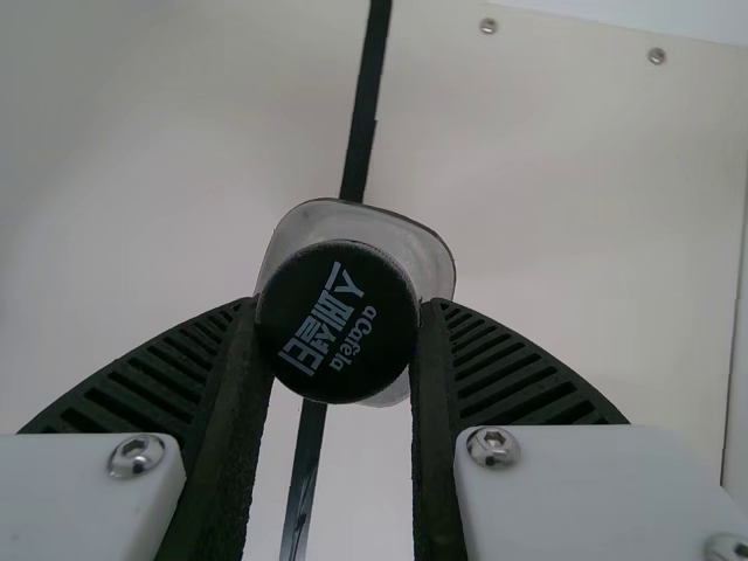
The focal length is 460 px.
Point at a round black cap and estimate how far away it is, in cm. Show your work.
Location: (336, 316)
Edge pixels: (256, 321), (417, 321)
Apparent size = 417 - 256 = 161 px
Real size ≈ 3.8 cm
Depth = focal length × real size / apparent size = 460 × 3.8 / 161 = 10.9 cm
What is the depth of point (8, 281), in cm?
33.8
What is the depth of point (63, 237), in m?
0.34
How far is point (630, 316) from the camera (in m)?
0.35
